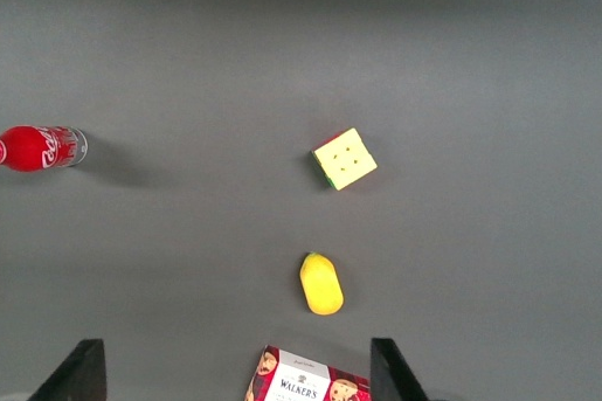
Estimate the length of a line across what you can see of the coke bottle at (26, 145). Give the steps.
Actual size ≈ 4.6 cm
Opposite edges: (26, 126), (26, 171)
Size in the image = 171 − 126 = 45 px
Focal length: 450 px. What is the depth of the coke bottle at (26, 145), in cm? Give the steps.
Distance from the camera = focal length × actual size / size in the image = 450 × 4.6 / 45 = 46.0 cm
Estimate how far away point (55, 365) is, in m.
0.631
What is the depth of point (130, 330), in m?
0.625
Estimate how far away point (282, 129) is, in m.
0.591
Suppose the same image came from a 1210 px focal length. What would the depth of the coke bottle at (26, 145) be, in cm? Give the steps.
Distance from the camera = focal length × actual size / size in the image = 1210 × 4.6 / 45 = 123.7 cm
